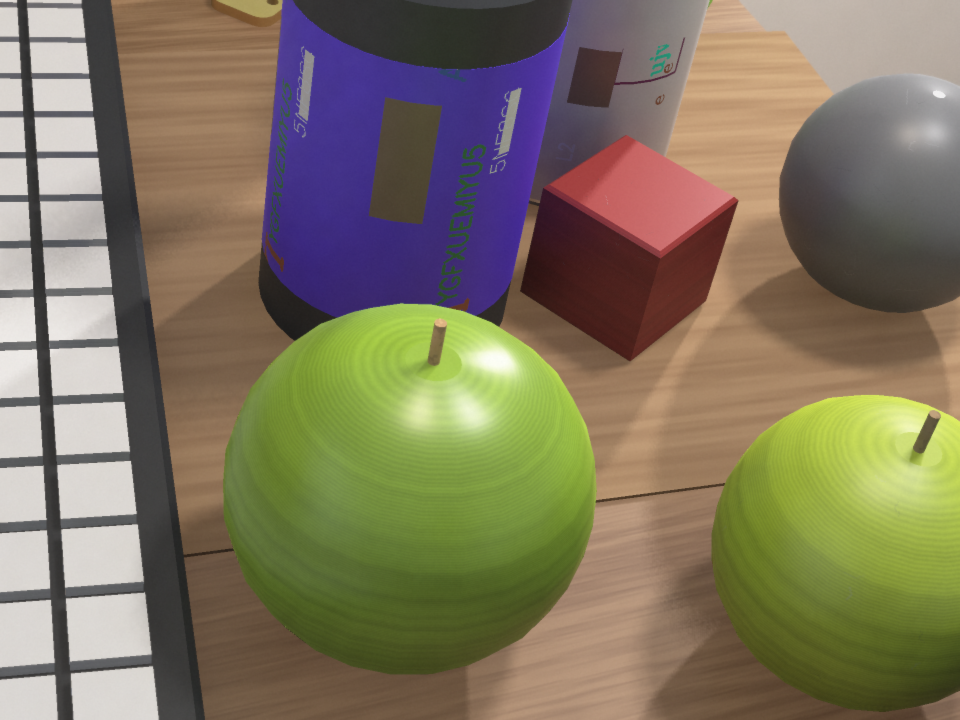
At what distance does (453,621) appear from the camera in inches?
12.79

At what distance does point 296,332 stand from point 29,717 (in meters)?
0.14

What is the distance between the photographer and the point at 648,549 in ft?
1.32

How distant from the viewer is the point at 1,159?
448mm

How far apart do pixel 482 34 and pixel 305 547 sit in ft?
0.40

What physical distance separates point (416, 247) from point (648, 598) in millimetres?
100

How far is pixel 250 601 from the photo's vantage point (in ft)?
1.22

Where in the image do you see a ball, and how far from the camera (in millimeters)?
(879, 193), 440 millimeters

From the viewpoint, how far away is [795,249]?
1.543ft

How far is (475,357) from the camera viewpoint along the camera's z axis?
1.097ft

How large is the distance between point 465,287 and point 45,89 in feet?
0.47

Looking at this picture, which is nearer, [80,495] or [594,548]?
[80,495]

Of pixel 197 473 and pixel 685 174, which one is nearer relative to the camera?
pixel 197 473

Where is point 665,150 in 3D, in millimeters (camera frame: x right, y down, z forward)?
(56, -63, 501)

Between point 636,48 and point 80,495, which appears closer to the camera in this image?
point 80,495

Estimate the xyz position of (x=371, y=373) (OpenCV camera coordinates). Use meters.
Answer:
(-0.021, 0.003, 0.327)

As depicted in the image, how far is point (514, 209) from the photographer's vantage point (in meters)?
0.42

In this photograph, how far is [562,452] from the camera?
0.33m
